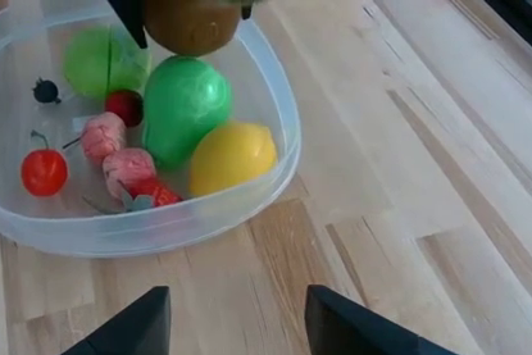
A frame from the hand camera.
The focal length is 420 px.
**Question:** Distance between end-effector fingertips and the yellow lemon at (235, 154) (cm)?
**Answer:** 11.9

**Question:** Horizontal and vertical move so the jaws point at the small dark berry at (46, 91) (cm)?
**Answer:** left 11.2, then up 4.7

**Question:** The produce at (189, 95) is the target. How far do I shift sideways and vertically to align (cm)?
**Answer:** left 2.0, then up 4.6

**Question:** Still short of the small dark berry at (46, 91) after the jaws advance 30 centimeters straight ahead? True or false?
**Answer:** false

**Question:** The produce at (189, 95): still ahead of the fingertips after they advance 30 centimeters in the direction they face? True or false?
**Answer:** false

